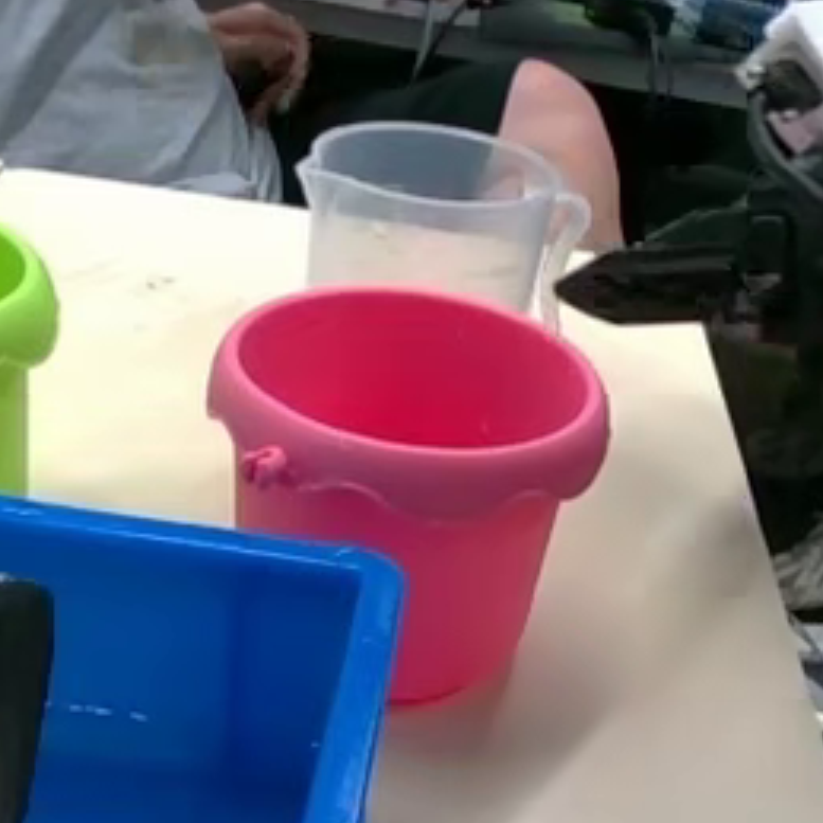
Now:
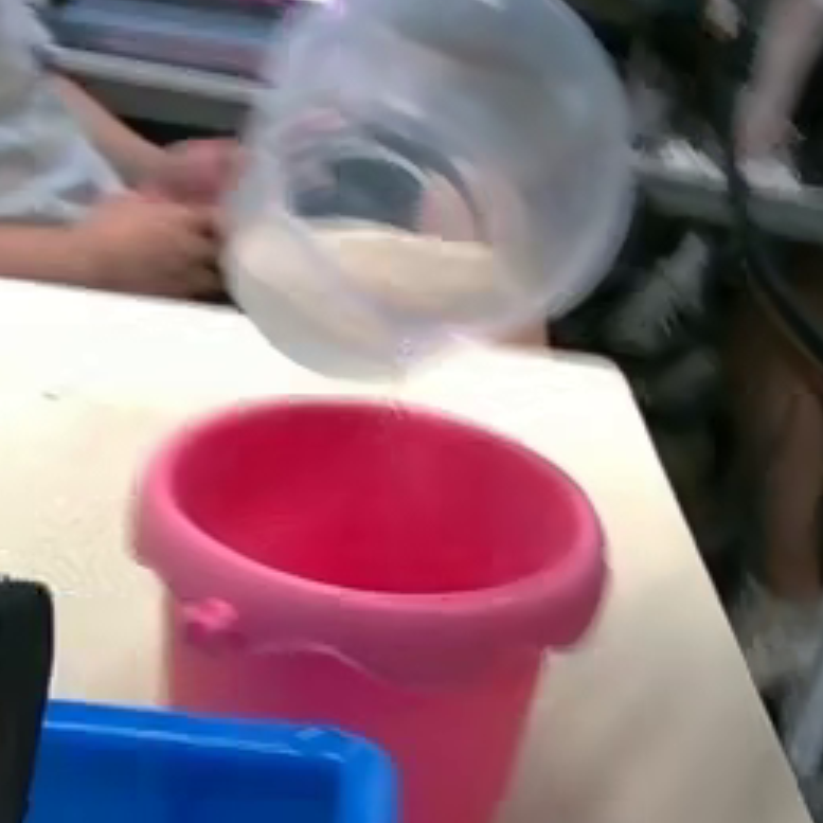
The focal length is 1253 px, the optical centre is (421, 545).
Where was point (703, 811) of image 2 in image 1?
[703, 653]
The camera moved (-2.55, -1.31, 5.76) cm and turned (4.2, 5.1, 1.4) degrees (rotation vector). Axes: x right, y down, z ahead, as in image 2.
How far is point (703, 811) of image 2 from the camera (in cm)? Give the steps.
Match in image 1: (703, 653)
Lens distortion: small
With the camera's turn undone = (703, 653) rotated by (-4.2, -5.1, -1.4) degrees = (593, 738)
Disparity in x = 593 - 703 = -110 px
Pixels from centre = 593 - 421 = 172 px
Depth = (focal length · move right - pixels from centre · move ahead) / disparity = (1253 · (-2.55) - 172 · 5.76) / (-110) = (-3195.15 - 990.72) / (-110) = -4185.87 / (-110) = 38.1 cm
